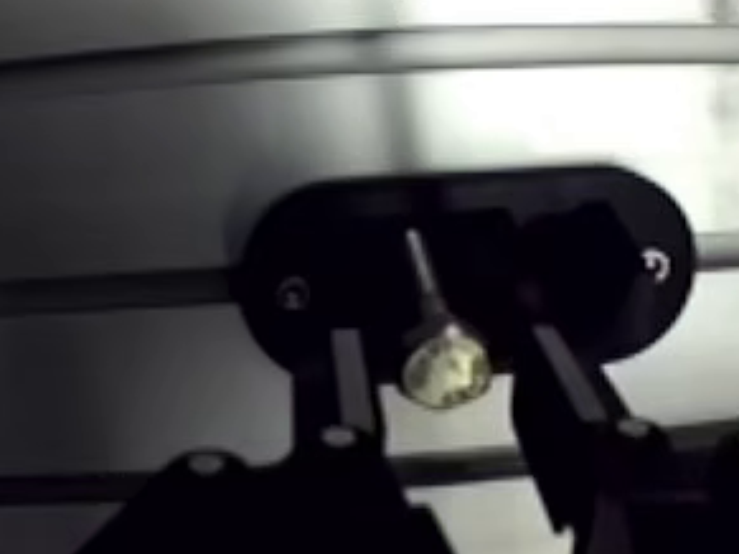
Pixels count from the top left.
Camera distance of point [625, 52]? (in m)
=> 0.217
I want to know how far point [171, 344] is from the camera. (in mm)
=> 222
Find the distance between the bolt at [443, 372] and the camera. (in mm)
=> 177
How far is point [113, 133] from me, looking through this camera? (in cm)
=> 20.7
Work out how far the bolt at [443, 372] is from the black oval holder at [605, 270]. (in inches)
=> 2.0
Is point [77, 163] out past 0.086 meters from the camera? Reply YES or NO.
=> YES
